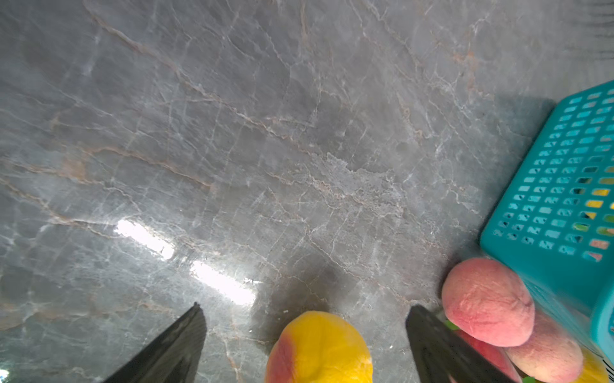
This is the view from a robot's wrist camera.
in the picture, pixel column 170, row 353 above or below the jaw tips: below
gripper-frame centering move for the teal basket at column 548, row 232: 8.8 in to the right, then 1.2 in down
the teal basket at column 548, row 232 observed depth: 7.7 in
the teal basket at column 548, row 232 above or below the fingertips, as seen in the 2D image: above
